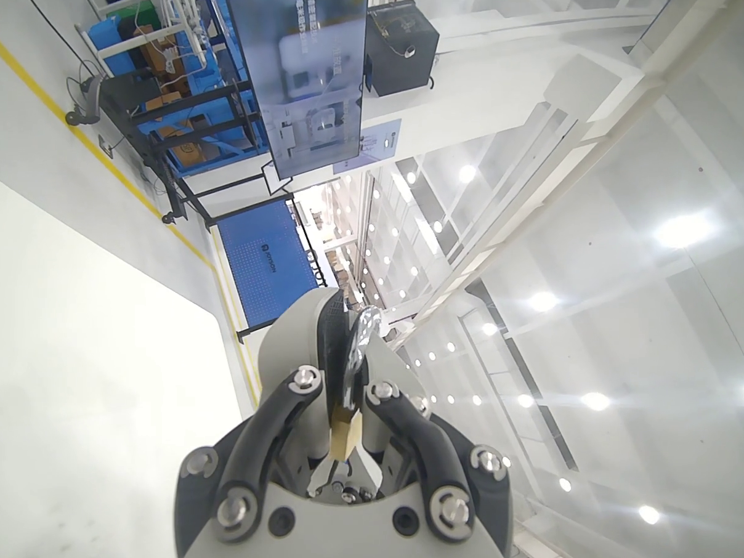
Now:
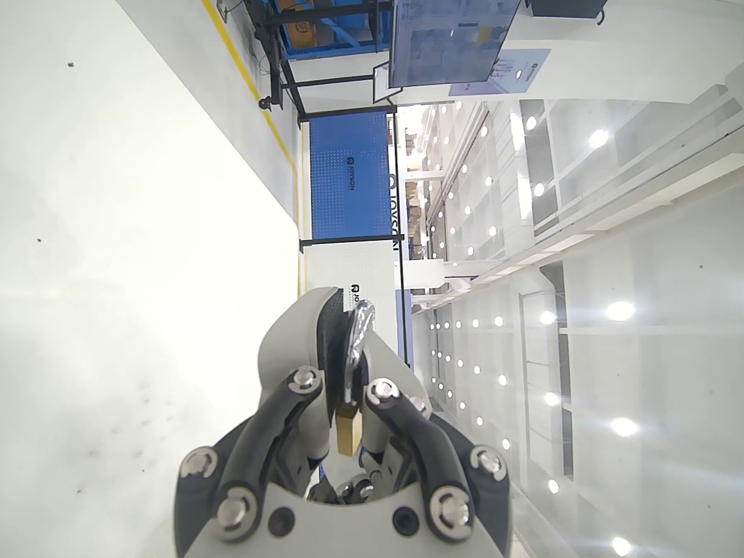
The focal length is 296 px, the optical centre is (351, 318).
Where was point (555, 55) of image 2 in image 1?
[407, 121]
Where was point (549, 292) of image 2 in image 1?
[481, 307]
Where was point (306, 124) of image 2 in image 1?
[214, 227]
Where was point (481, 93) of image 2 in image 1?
[359, 166]
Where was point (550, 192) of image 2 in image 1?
[447, 226]
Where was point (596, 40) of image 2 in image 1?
[434, 101]
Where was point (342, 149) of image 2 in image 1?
[255, 239]
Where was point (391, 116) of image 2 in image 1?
[290, 202]
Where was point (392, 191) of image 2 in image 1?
[312, 264]
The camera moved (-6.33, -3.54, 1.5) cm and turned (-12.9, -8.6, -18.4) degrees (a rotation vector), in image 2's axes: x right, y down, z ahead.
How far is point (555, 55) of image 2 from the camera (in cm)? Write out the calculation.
Same point in image 1: (407, 121)
Lens distortion: too large to triangulate
Depth ≈ 265.6 cm
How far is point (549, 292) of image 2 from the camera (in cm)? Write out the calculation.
Same point in image 1: (481, 307)
Lens distortion: small
With the camera's turn undone = (481, 307) rotated by (12.9, 8.6, 18.4) degrees = (548, 290)
Parallax in y = 290 - 292 = -2 px, too small to triangulate
Depth ≈ 601.2 cm
